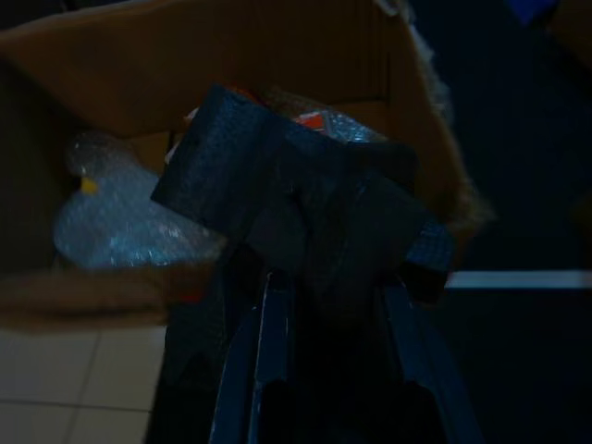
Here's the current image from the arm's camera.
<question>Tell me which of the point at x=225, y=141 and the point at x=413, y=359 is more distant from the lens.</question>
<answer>The point at x=225, y=141 is the farther one.</answer>
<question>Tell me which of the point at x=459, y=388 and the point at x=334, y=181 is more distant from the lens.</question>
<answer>The point at x=334, y=181 is the farther one.</answer>
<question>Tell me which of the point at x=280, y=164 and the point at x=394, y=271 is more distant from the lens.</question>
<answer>The point at x=280, y=164 is the farther one.</answer>
